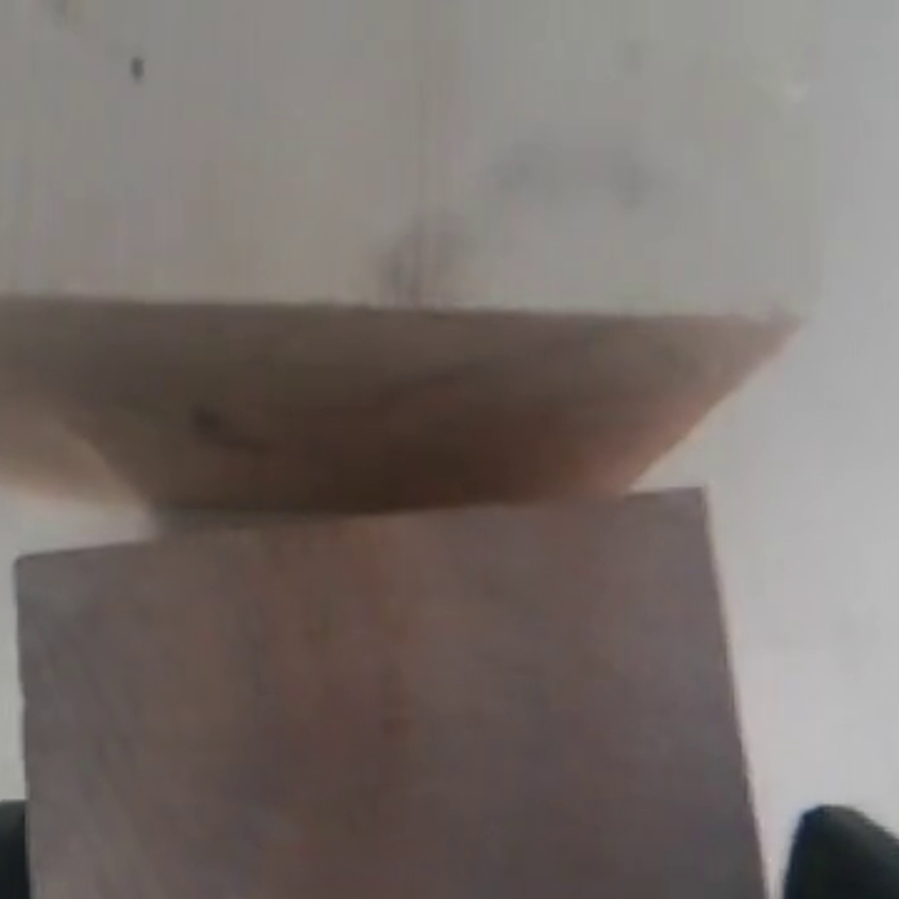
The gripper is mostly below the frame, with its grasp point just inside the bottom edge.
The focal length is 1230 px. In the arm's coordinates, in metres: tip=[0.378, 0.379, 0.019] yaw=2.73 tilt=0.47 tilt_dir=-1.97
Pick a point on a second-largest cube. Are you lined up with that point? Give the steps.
Second-largest cube: at (388, 852)
Where the gripper would land: (415, 876)
Error right in the picture ≈ -0.002 m
Error up in the picture ≈ 0.005 m
Picture right, in the arm's axes = (cos(yaw), sin(yaw)) = (cos(2.73), sin(2.73)) = (-0.916, 0.400)
Picture up, in the arm's axes = (-sin(yaw), cos(yaw)) = (-0.400, -0.916)
Move = error right × picture right + error up × picture up = -0.002 × (-0.916, 0.400) + 0.005 × (-0.400, -0.916) = (0.000, -0.005) m
New position = tip + move = (0.378, 0.379) + (0.000, -0.005) = (0.378, 0.374) m
Distance to move = √(0.000² + (-0.005)²) = 0.005 m
Lined up (within 0.02 m)? 0.005 < 0.02, so yes
